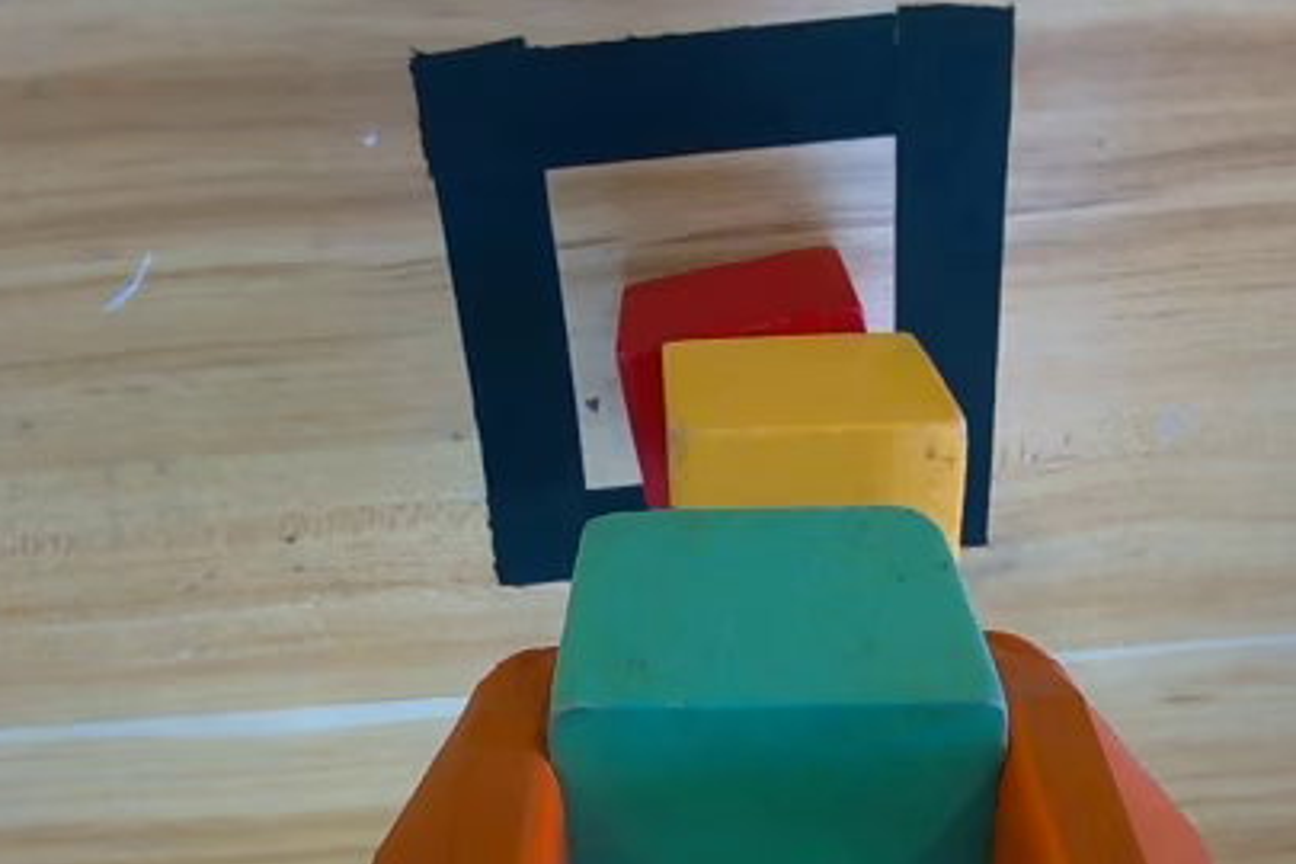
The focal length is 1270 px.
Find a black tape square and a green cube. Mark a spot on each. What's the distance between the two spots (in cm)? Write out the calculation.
Black tape square: pixel (491, 321), depth ~ 23.7 cm
Green cube: pixel (772, 744), depth ~ 11.3 cm
Difference across the image ~ 8.0 cm
Depth difference = 23.7 - 11.3 = 12.4 cm
Total distance = sqrt(difference across the image**2 + depth difference**2) = sqrt(8.0**2 + 12.4**2) = 14.8 cm
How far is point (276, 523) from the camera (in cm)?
25.7
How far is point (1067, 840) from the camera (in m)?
0.10
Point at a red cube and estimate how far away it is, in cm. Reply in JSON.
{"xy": [721, 315], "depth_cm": 21.3}
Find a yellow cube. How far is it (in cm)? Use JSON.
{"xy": [811, 430], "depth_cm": 15.9}
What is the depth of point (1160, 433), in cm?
25.0
